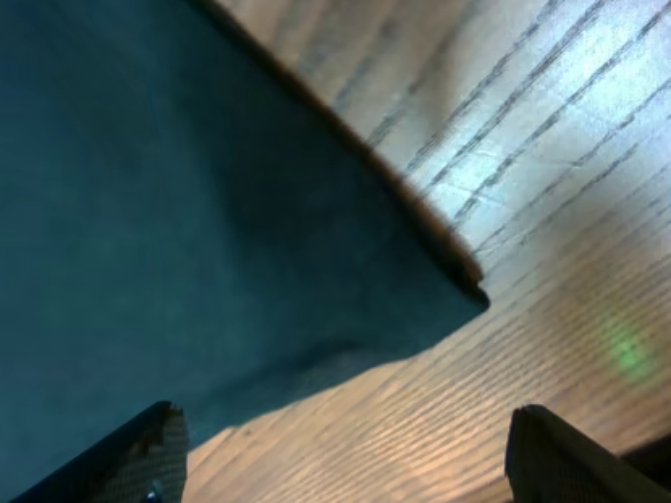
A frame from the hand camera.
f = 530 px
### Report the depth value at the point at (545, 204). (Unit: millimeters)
126 mm

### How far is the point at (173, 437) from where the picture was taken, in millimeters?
94 mm

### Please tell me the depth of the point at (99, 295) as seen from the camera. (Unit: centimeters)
15.5 cm

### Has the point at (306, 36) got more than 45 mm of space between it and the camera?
yes

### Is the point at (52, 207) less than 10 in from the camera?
yes

